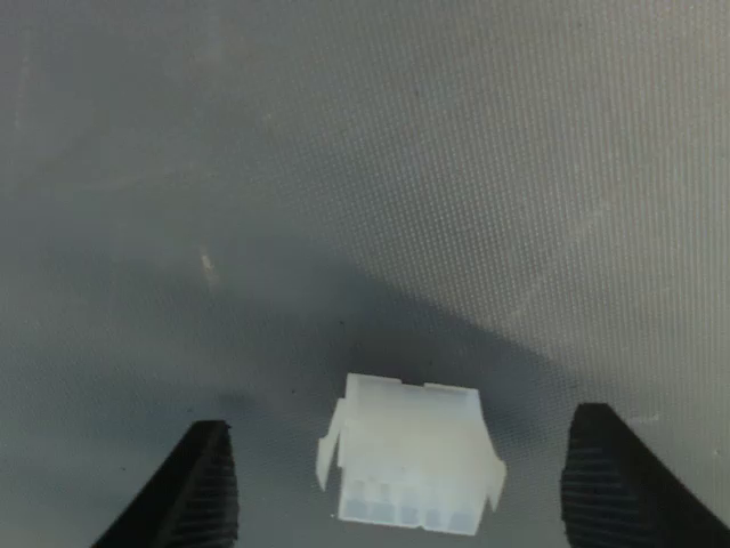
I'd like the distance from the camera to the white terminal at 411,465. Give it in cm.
11.5 cm
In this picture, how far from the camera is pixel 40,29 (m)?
0.101 m
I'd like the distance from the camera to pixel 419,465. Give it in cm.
11.5 cm
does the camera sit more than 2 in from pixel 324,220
Yes
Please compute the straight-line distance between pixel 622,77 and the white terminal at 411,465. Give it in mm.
68 mm
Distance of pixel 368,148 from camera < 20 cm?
Yes
